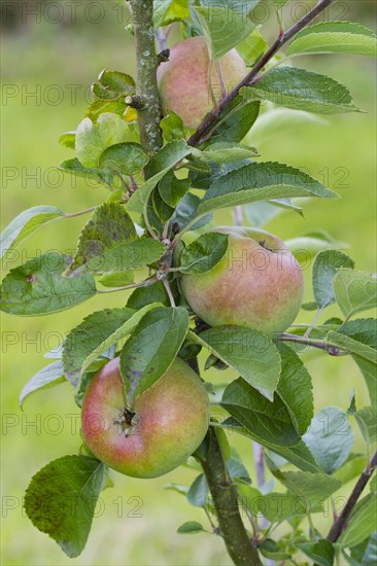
### Please work out how wide the apple at (145, 420) is. Reply in plain English.
Close to 3.0in.

### If you stretched a string from the green leaf at (261, 186) straight to the apple at (145, 420), how long would it be? Reply in plain English.
Best guess: 6.1in.

### length the green leaf at (261, 186) please
Reply in plain English.
It's about 3.0in long.

